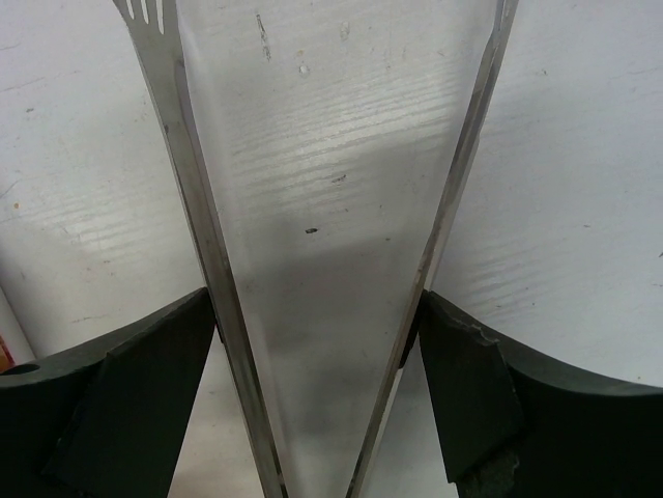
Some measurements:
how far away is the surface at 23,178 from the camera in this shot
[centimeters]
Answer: approximately 16.2 cm
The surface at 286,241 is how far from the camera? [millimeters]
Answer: approximately 153 mm
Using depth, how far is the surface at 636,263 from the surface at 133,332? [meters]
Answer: approximately 0.160 m
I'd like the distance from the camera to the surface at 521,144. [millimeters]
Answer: approximately 136 mm
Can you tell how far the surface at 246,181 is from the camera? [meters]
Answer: approximately 0.150 m
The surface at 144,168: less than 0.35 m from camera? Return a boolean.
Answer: true
